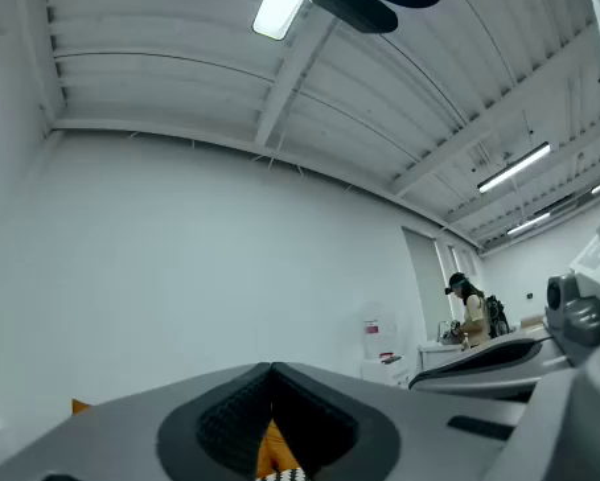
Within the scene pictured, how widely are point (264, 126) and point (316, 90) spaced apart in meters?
0.508

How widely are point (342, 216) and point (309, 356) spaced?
139.6 cm

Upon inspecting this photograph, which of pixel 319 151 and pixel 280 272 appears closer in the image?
pixel 280 272

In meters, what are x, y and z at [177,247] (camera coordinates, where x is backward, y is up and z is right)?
(-1.128, -0.031, -0.776)

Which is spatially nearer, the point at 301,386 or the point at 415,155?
the point at 301,386

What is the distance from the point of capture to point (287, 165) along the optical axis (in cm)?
201.2

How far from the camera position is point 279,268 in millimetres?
1449

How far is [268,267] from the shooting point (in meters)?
1.411

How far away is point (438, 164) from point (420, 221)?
4.251 feet

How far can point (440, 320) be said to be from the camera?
243.5 centimetres

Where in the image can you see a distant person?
(469, 305)

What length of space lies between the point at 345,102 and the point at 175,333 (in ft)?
7.027

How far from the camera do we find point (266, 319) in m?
1.230

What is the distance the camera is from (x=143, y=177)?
47.02 inches

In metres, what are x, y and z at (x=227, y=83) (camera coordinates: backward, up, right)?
(-1.291, 1.226, -0.501)

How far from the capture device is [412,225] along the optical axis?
291.0cm

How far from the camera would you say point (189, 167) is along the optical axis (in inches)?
56.42

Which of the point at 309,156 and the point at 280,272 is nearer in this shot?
the point at 280,272
